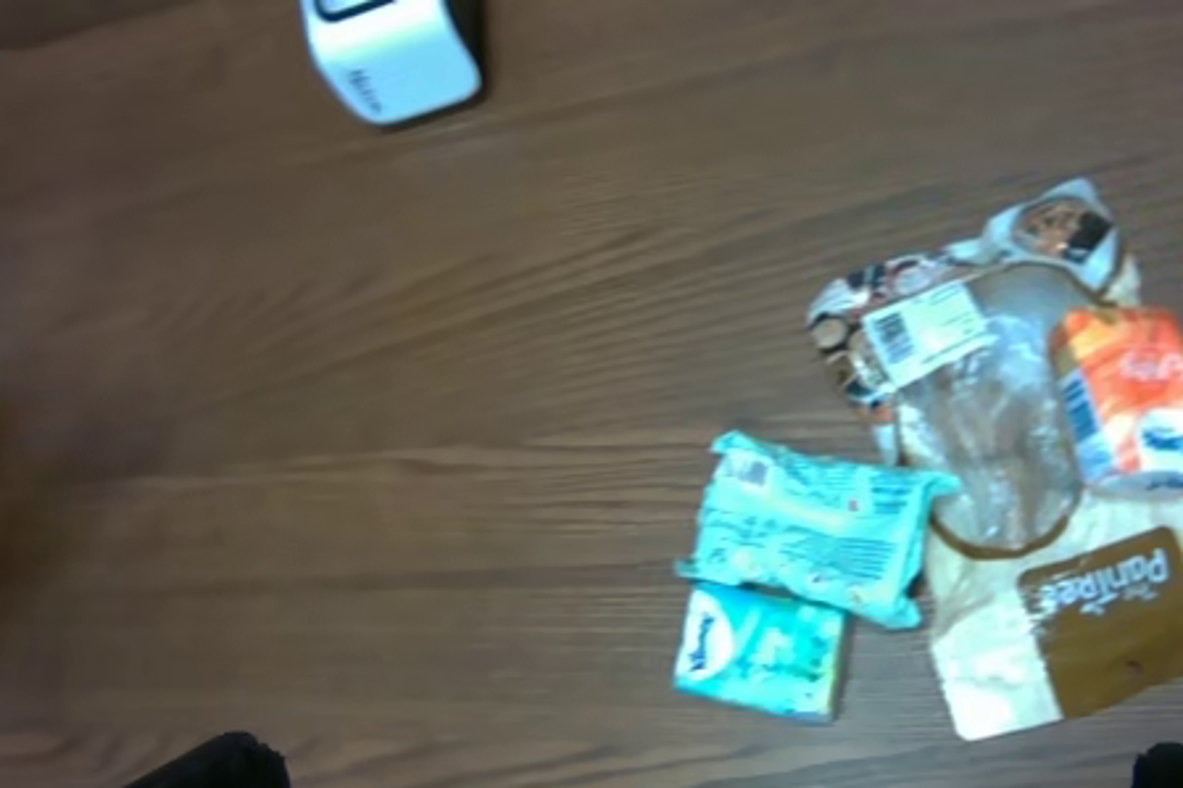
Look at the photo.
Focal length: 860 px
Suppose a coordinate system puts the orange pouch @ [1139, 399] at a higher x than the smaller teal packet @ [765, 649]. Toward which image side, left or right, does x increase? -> Right
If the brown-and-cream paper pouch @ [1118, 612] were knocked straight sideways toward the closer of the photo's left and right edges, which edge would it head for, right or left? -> Right
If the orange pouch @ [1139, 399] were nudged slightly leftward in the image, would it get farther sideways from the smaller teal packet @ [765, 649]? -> No
